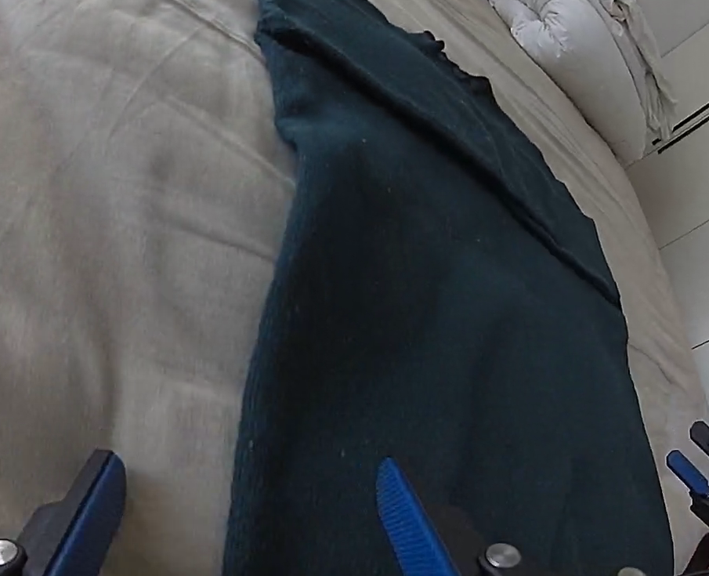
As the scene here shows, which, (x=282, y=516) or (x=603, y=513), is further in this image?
(x=603, y=513)

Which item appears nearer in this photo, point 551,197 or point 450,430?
point 450,430

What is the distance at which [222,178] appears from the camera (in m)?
0.195

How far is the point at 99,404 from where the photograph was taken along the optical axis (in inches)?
4.79

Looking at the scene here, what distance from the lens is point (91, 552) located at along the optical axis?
0.074 metres

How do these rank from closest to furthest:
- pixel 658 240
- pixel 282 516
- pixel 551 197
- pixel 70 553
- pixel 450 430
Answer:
pixel 70 553, pixel 282 516, pixel 450 430, pixel 551 197, pixel 658 240

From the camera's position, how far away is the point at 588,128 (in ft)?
4.207

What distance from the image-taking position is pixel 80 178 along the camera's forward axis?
149 millimetres

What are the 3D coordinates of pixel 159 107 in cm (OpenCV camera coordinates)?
(-8.2, -8.1, 18.9)

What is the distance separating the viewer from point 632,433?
1.290 ft

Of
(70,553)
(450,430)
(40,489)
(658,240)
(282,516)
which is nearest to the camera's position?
(70,553)

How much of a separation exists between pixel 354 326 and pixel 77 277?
0.368 feet

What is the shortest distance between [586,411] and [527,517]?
5.60 inches

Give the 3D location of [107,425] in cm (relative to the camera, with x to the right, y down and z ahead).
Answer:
(-7.0, 3.9, 12.1)

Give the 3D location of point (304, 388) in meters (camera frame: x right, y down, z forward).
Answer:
(-0.018, 0.036, 0.172)

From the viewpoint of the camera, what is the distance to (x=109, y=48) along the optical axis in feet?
0.611

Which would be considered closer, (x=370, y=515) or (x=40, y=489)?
(x=40, y=489)

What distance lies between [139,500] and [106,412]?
0.028 m

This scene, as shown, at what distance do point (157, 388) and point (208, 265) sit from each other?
0.173ft

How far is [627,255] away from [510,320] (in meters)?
0.652

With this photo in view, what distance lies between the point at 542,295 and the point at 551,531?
0.187 metres

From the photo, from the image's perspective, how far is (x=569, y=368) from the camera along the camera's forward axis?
35.0 centimetres

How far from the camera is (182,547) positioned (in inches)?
4.69
